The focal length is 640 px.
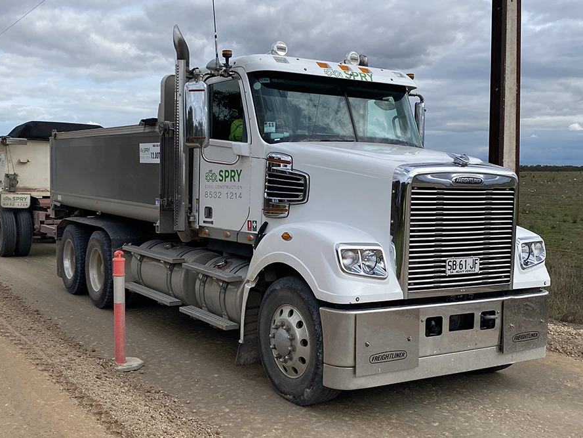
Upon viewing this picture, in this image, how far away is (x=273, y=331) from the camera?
17.2ft

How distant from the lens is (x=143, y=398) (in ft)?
16.7

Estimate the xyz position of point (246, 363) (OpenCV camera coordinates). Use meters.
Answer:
(-0.41, 1.31, 5.77)

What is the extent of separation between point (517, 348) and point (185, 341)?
350cm

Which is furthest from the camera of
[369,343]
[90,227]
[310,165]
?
[90,227]

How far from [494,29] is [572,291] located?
145 inches

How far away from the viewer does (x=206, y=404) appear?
506cm

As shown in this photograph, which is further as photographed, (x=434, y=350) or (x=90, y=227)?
(x=90, y=227)

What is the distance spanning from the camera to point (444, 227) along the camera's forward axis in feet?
16.3

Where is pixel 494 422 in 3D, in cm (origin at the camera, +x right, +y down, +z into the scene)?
(152, 152, 481)

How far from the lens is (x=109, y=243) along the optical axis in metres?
8.69

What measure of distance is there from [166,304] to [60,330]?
1364mm

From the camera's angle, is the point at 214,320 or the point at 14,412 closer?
the point at 14,412

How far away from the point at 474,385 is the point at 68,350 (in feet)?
13.0

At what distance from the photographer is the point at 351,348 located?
15.0 ft

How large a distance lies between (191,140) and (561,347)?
444 centimetres

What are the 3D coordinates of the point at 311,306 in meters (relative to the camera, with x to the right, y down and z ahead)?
(0.15, 0.67, 4.83)

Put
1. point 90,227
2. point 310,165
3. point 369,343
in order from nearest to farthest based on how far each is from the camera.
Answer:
point 369,343 → point 310,165 → point 90,227

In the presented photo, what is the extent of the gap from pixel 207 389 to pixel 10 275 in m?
7.21

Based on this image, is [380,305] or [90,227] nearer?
[380,305]

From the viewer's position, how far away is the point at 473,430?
15.2 ft

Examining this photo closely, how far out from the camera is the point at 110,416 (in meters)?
4.68

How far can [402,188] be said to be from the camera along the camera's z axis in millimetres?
4772
